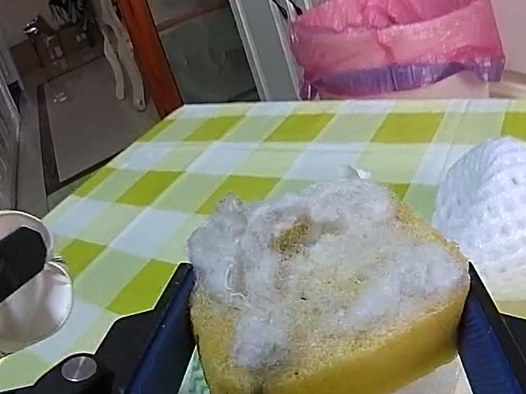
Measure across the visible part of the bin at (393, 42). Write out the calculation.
Real span ≈ 23.2 cm
Edge pixels: (292, 49), (496, 25)
Span in the image = √((496 − 292)² + (49 − 25)²) = 205 px
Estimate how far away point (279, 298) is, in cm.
10.3
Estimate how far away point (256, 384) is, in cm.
8.7
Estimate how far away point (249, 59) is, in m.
1.460
